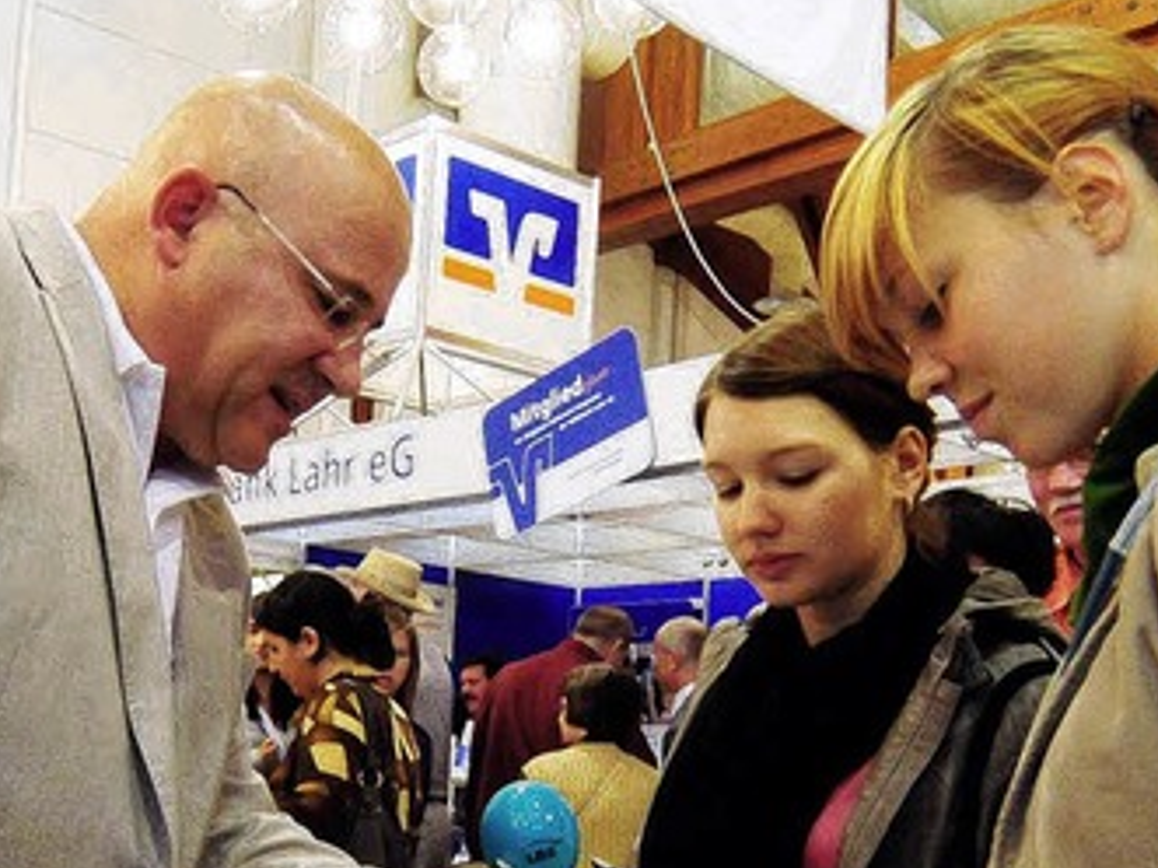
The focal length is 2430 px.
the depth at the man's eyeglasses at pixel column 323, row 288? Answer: Somewhere near 1.71 m.
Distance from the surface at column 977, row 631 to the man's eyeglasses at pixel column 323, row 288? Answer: I'd say 0.56 m.
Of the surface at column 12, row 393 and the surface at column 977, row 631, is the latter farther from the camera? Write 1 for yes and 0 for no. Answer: 1
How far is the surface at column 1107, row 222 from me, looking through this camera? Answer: 1.43 m or so.
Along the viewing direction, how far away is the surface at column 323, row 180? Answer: Its depth is about 1.70 m.
